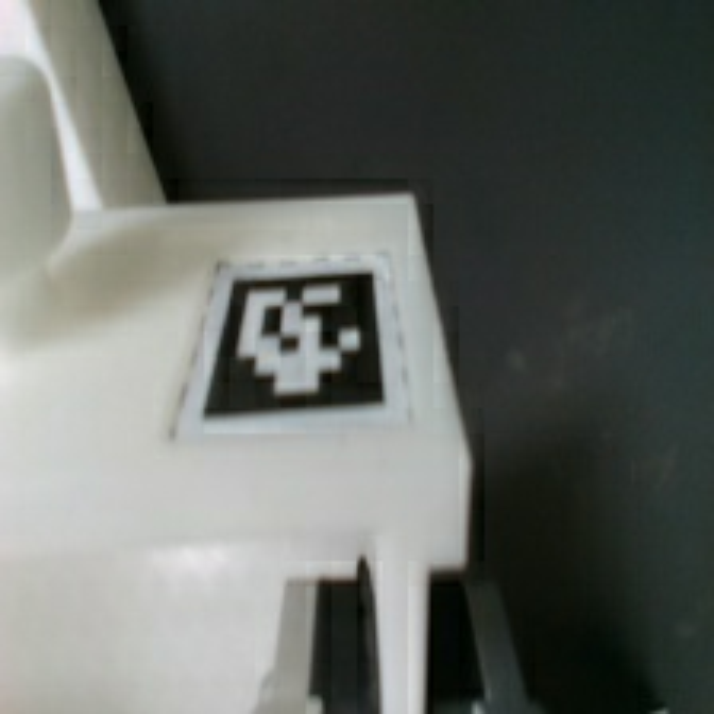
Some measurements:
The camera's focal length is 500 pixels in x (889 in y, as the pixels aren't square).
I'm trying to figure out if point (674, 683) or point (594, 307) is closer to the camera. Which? point (594, 307)
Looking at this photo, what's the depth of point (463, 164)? 16.4 centimetres
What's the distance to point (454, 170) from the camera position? 16.5 centimetres
